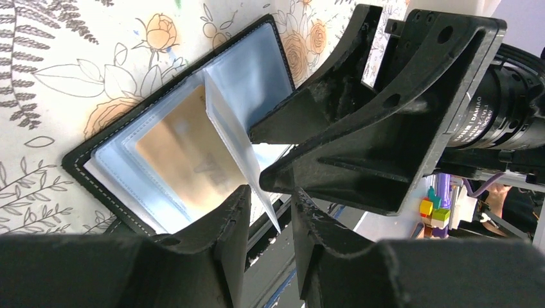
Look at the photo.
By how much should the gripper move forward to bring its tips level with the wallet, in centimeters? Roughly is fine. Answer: 2
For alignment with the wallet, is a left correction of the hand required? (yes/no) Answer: yes
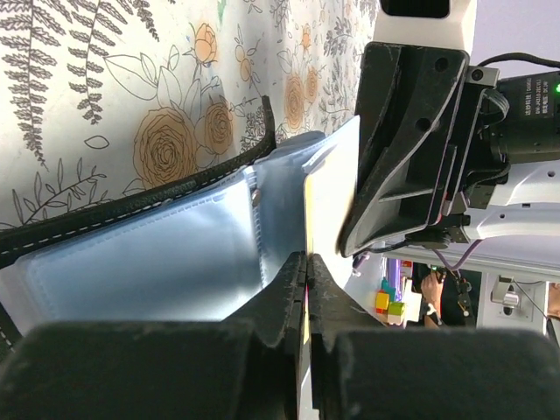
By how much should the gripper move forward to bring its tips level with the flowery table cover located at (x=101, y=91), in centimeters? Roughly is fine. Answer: 3
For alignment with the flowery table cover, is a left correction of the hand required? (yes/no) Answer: yes
